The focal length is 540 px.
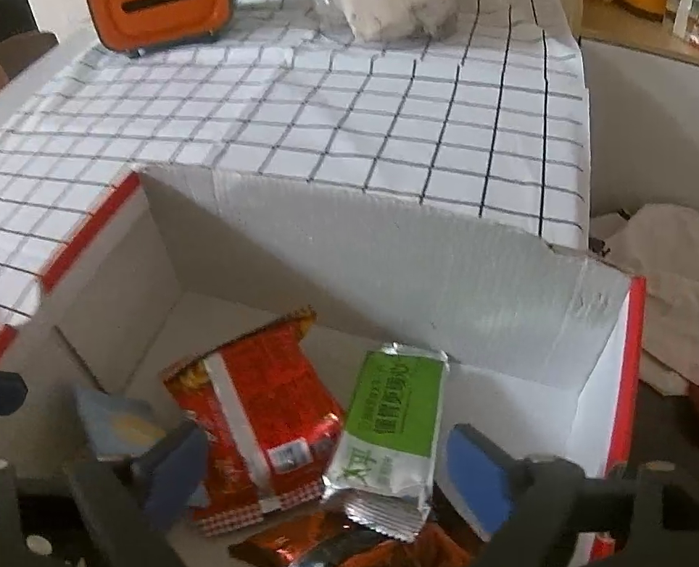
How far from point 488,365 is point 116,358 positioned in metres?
0.224

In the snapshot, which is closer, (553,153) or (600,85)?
(553,153)

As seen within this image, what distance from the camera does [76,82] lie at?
62.9 cm

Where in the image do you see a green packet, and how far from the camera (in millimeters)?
(394, 420), 256 millimeters

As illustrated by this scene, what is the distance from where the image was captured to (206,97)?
0.555 m

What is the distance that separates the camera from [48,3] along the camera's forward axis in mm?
1095

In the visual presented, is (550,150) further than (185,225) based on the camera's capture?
Yes

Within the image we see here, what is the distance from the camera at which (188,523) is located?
0.261 m

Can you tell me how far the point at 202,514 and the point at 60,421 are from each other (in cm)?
9.9

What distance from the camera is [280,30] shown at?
65.4 centimetres

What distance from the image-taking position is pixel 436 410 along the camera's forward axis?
261 millimetres

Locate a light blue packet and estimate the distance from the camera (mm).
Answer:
[116,423], 252 mm

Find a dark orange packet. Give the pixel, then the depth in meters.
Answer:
[353,554], 0.202 meters

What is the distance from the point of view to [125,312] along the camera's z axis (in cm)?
31.0

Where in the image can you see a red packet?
(260, 392)

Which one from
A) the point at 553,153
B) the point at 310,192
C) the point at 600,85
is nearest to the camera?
the point at 310,192

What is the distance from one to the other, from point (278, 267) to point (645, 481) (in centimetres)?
25.8

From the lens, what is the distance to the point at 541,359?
0.929ft

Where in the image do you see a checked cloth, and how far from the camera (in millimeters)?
[312, 118], 505 millimeters

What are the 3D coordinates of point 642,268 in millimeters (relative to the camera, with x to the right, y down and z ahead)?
(401, -24, 665)

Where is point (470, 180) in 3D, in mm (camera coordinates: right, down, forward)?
(99, -84, 430)

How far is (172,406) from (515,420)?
20.4cm
